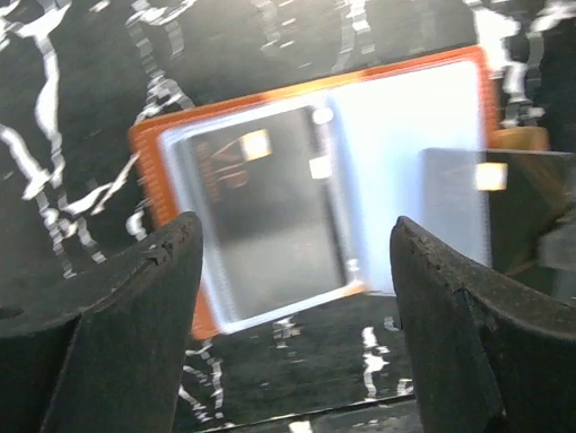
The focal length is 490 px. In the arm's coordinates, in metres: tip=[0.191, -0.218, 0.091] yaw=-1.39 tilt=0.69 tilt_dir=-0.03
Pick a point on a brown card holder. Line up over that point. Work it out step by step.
Brown card holder: pixel (149, 129)
Going straight down, the gripper lands at: (272, 181)
Error right in the image ≈ -0.050 m
Error up in the image ≈ 0.021 m
Image right, in the arm's axes = (cos(yaw), sin(yaw)) = (cos(-1.39), sin(-1.39)) = (0.180, -0.984)
Image up, in the arm's axes = (-sin(yaw), cos(yaw)) = (0.984, 0.180)
Move = error right · image right + error up · image up = -0.050 · (0.180, -0.984) + 0.021 · (0.984, 0.180) = (0.012, 0.053) m
Target = tip + move = (0.191, -0.218) + (0.012, 0.053) = (0.203, -0.165) m
Length of the move = √(0.012² + 0.053²) = 0.054 m
Lined up before the move (within 0.02 m)? 0.054 ≥ 0.02, so no
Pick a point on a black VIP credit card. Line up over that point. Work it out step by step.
Black VIP credit card: pixel (259, 162)
Going straight down, the gripper lands at: (272, 181)
Error right in the image ≈ -0.006 m
Error up in the image ≈ 0.008 m
Image right, in the arm's axes = (cos(yaw), sin(yaw)) = (cos(-1.39), sin(-1.39)) = (0.180, -0.984)
Image up, in the arm's axes = (-sin(yaw), cos(yaw)) = (0.984, 0.180)
Move = error right · image right + error up · image up = -0.006 · (0.180, -0.984) + 0.008 · (0.984, 0.180) = (0.007, 0.007) m
Target = tip + move = (0.191, -0.218) + (0.007, 0.007) = (0.198, -0.211) m
Length of the move = √(0.007² + 0.007²) = 0.010 m
Lined up before the move (within 0.02 m)? 0.010 < 0.02, so yes
